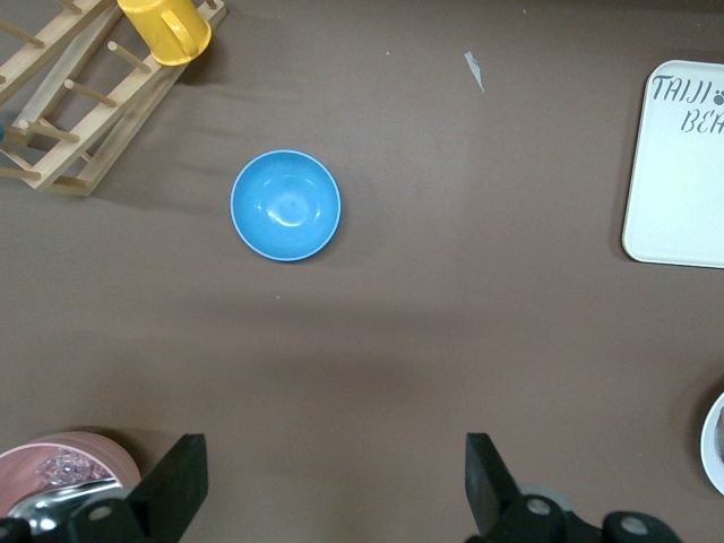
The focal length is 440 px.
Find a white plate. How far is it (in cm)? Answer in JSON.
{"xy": [674, 214], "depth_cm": 60.2}
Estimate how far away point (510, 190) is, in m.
0.59
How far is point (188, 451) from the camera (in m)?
0.14
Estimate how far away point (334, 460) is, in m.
0.64
